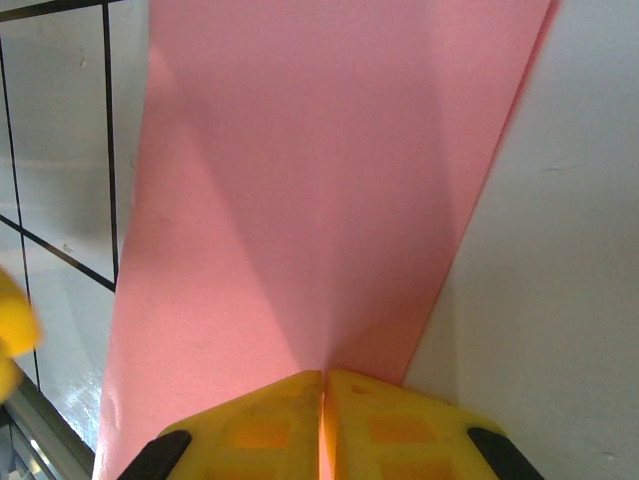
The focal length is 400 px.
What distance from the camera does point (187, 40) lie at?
0.103 meters

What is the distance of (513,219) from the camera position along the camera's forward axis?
0.209ft

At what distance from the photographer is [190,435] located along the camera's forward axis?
2.49 inches

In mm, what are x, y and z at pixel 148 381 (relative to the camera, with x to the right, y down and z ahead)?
(-64, 51, 147)

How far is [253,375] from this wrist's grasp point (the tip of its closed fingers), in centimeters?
2.7

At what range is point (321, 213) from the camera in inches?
3.40

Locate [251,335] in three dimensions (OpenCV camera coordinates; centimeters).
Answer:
(-1.9, 2.5, 10.8)

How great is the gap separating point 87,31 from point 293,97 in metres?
0.096

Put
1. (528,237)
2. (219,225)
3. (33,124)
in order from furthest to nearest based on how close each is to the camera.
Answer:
(33,124)
(219,225)
(528,237)

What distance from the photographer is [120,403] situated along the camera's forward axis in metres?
0.164

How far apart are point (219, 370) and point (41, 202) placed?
132 mm

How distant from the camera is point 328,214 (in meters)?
0.085

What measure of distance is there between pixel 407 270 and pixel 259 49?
0.195 ft

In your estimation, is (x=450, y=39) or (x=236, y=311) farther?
(x=236, y=311)

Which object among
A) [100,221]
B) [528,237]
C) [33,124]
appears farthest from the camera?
[33,124]

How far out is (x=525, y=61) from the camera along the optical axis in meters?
0.059

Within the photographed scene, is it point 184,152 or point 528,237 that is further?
point 184,152

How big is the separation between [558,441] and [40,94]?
0.209 m

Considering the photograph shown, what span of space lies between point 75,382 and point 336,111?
0.647ft

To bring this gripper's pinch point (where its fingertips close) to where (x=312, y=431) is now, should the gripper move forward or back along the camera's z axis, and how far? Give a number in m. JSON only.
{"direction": "back", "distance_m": 0.029}

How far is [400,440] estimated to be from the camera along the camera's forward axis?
2.66 inches

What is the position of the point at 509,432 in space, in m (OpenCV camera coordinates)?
(0.034, 0.034, 0.070)

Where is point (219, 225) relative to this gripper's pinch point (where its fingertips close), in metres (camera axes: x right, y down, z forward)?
(-0.029, -0.039, 0.015)

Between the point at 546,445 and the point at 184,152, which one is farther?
the point at 184,152

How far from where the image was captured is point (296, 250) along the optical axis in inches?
3.66

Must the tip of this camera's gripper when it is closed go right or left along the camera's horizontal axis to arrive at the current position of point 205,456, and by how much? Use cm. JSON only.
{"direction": "left", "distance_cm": 1.9}

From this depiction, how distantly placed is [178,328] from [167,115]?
67 mm
